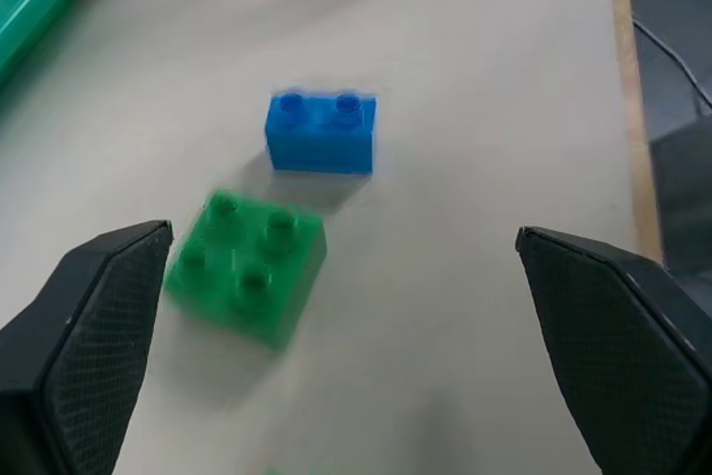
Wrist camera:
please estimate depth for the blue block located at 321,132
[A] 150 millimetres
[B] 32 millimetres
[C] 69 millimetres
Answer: [A] 150 millimetres
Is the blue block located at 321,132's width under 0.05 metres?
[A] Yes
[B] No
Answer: [A] Yes
